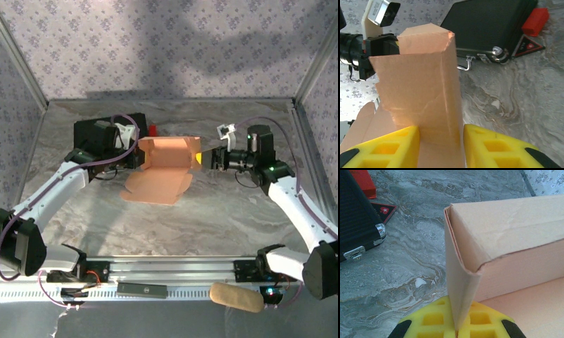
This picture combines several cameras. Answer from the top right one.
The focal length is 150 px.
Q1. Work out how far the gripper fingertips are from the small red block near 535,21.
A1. approx 37.2 cm

